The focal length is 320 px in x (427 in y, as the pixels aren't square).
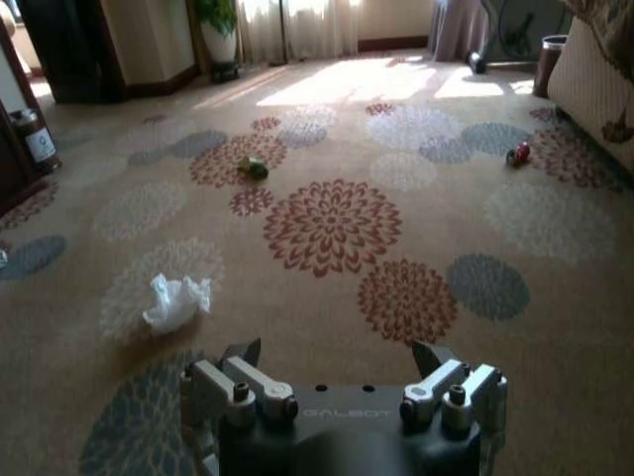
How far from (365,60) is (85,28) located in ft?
8.660

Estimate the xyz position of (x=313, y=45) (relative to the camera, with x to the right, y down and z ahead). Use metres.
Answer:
(-0.079, -1.651, 3.591)

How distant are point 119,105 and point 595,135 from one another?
359.6 cm

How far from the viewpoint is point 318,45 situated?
3.579m

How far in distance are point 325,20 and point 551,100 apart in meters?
2.292

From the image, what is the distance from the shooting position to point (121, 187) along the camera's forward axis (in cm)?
179.4

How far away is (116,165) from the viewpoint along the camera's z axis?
6.660 ft

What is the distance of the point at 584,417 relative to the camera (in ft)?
2.402

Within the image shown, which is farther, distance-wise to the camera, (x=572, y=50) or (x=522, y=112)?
(x=522, y=112)

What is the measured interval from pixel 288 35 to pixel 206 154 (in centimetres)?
212.0

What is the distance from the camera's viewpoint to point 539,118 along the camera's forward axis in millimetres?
1910

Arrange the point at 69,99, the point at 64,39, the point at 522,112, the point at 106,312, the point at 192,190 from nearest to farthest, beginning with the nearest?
1. the point at 106,312
2. the point at 192,190
3. the point at 522,112
4. the point at 64,39
5. the point at 69,99

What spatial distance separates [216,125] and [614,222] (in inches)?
89.80

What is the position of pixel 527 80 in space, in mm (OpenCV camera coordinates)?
(1562, -913, 2410)

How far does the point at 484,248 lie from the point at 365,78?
6.686 feet

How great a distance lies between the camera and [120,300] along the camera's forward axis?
1.152m

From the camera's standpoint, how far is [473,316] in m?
0.956

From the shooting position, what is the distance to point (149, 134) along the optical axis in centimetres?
237.2

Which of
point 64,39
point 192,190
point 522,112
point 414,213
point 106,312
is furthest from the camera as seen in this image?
point 64,39

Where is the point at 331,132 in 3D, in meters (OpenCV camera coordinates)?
(0.068, -0.523, 2.047)

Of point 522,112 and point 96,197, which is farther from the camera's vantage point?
point 522,112

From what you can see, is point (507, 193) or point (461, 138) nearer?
point (507, 193)

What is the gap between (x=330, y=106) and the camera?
2.398 m
